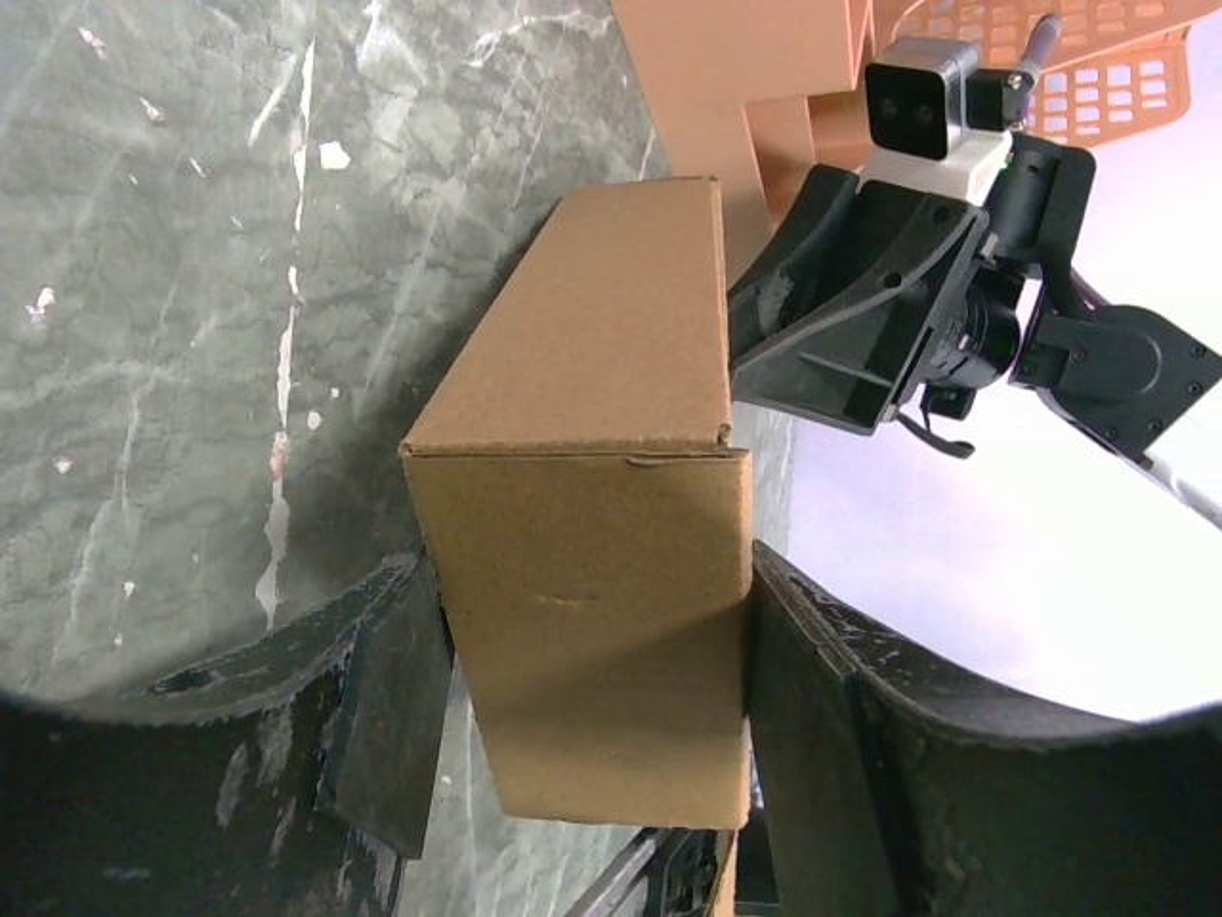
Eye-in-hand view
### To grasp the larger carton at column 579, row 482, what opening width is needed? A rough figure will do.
5 centimetres

